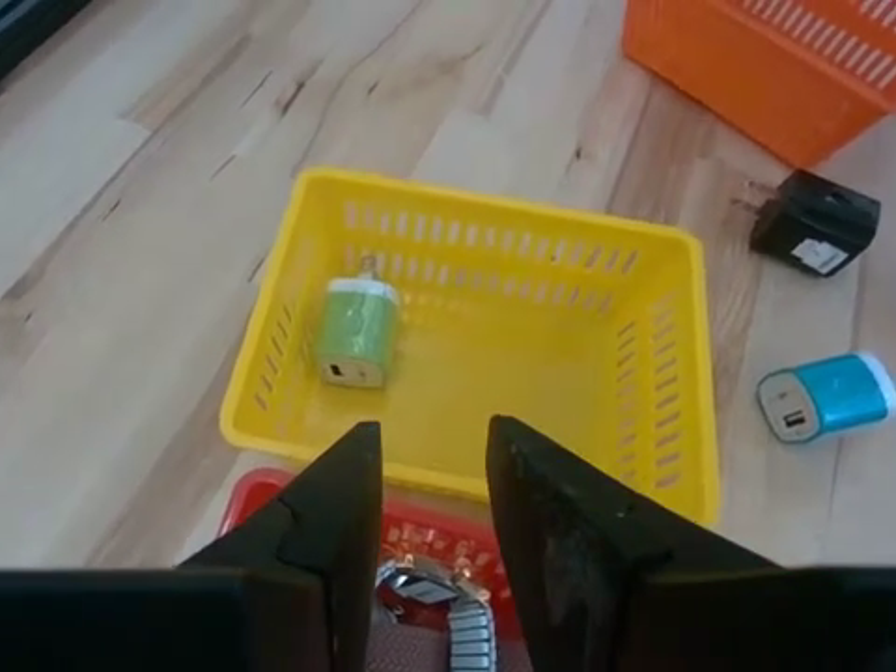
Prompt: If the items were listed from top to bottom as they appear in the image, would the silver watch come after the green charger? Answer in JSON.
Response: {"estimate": "yes"}

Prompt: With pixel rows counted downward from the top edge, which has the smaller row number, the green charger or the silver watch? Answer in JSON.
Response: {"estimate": "the green charger"}

